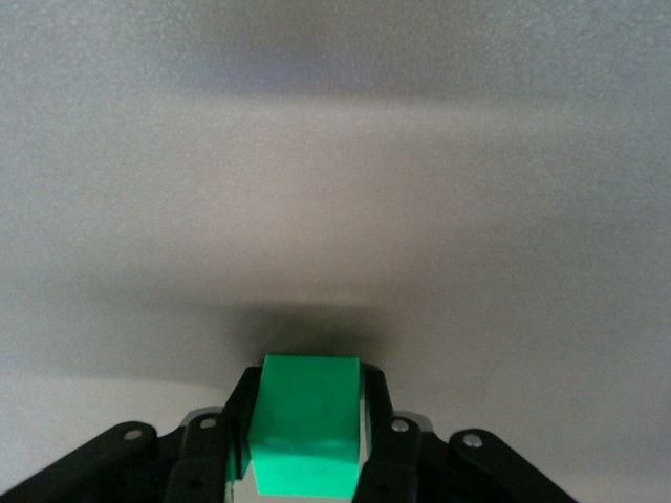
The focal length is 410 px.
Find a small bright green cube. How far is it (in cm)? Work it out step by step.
Location: (306, 438)
Edge pixels: (251, 424), (360, 428)
Apparent size = √((360 - 251)² + (428 - 424)²) = 109 px
Physical size ≈ 3.4 cm
Depth = focal length · physical size / apparent size = 410 · 3.4 / 109 = 12.8 cm
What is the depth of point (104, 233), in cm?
12.9
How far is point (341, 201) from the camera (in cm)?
11.9
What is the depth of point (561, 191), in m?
0.114
